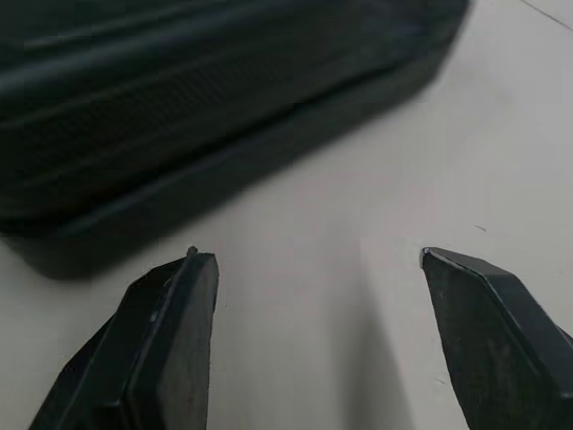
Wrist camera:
[INFO] camera proximity the spot at x=375, y=77 vs the spot at x=388, y=332: the spot at x=388, y=332
[INFO] the spot at x=328, y=161 z-depth: 15.9 centimeters
[INFO] the spot at x=434, y=265 camera distance: 9.9 centimeters
[INFO] the spot at x=266, y=158/the spot at x=306, y=272 closer to camera: the spot at x=306, y=272
[INFO] the spot at x=467, y=306 range from camera: 7.7 centimeters
